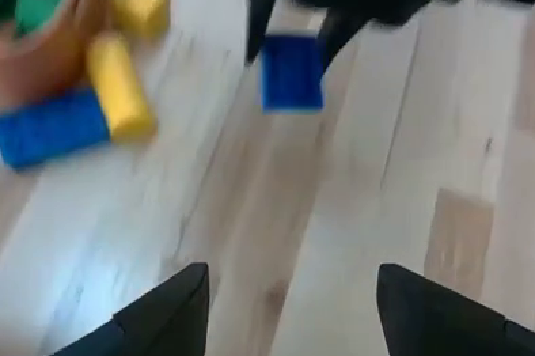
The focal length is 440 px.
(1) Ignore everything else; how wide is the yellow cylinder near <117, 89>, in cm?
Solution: Maybe 2.7 cm.
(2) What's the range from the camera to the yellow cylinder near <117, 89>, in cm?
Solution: Somewhere near 27.7 cm.
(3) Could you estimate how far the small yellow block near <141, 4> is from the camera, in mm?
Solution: Approximately 290 mm.
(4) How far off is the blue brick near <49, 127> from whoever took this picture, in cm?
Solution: Around 26.9 cm.
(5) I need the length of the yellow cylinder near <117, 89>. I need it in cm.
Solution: 7.1 cm.
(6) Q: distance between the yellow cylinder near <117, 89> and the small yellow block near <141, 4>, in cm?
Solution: Best guess: 6.2 cm.
